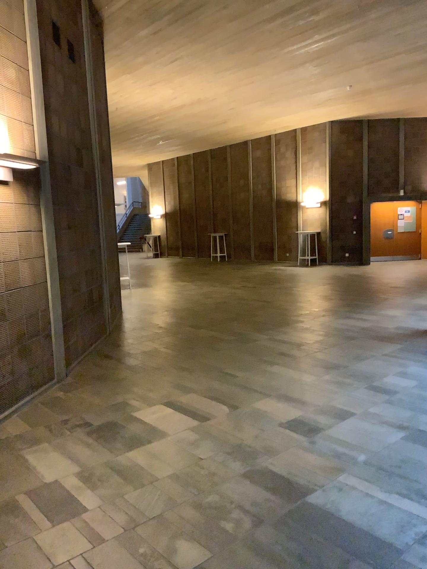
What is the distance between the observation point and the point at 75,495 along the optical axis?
2.77 m

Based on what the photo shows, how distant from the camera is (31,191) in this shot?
441cm

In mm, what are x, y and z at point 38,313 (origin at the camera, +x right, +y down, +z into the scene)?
(-1656, 333, 4477)

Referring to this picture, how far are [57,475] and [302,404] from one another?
2.03m

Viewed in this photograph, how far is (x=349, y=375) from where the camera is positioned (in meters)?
4.65

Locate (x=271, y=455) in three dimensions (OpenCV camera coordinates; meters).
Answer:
(0.39, 1.19, 3.17)

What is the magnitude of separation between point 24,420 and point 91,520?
1643 mm

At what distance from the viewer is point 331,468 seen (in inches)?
117

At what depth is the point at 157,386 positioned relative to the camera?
4.60 meters

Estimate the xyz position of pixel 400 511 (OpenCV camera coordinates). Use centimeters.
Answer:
(100, 124, 251)

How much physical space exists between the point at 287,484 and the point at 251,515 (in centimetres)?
36

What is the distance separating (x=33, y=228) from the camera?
174 inches

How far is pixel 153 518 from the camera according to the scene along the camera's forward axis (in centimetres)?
254

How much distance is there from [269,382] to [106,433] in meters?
1.70

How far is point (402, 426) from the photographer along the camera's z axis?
3.51m

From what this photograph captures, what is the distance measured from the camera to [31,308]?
4.38 meters
